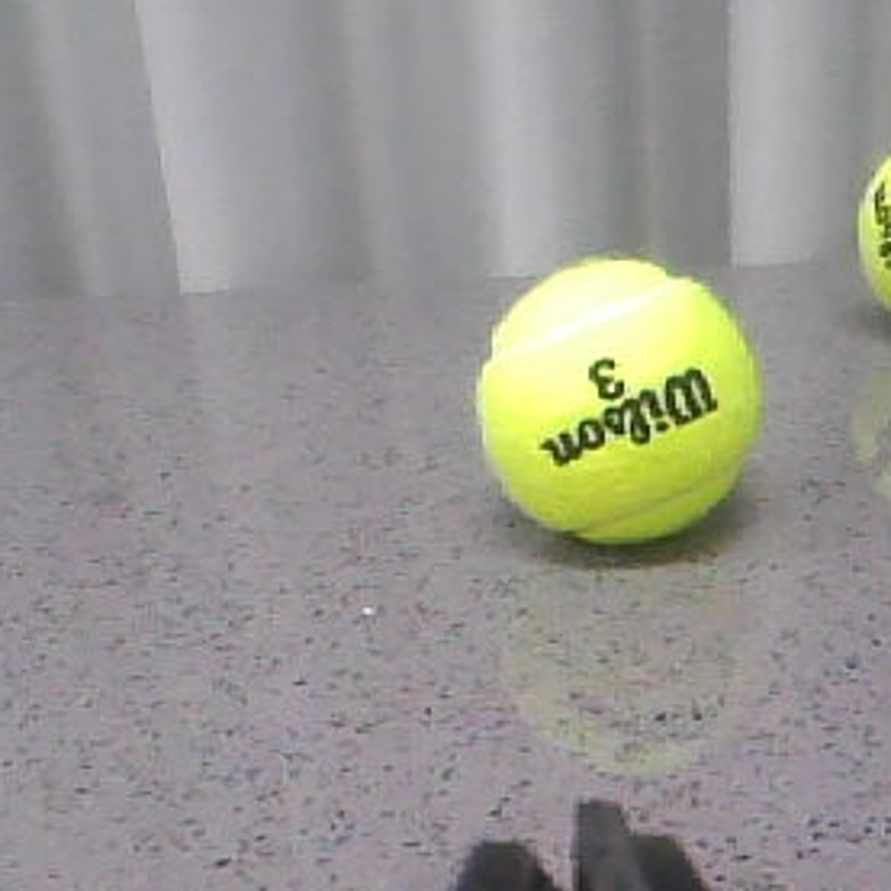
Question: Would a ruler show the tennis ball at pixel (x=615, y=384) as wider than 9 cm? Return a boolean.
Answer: False

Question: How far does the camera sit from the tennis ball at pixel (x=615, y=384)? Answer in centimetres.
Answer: 33.8 cm

